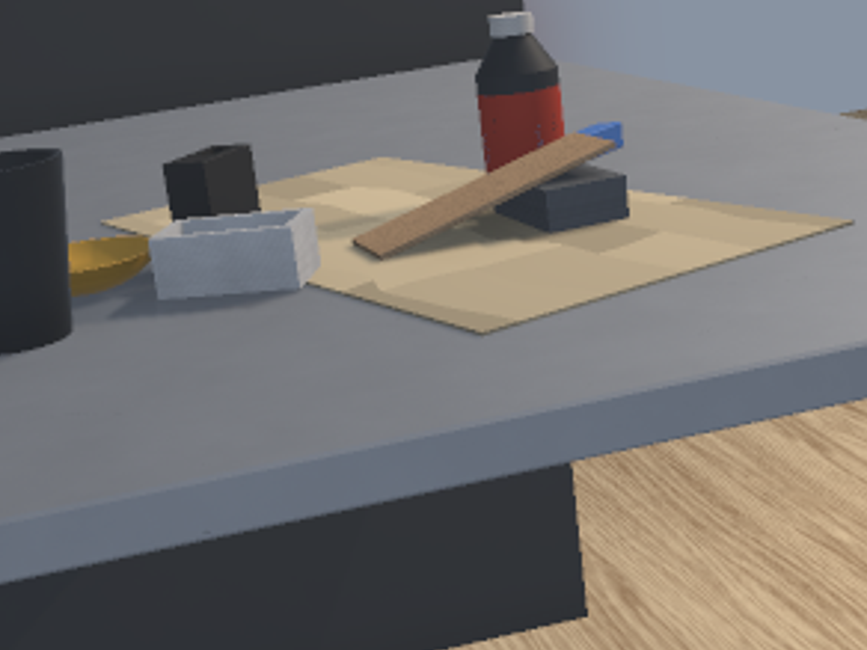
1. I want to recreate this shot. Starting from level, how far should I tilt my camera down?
15°
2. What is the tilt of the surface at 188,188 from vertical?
0°
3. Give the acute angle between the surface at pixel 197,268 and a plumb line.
0°
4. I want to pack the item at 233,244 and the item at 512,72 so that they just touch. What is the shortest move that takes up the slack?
0.18 m
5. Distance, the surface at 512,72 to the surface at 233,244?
0.26 m
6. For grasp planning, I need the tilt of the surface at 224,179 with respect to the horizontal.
90°
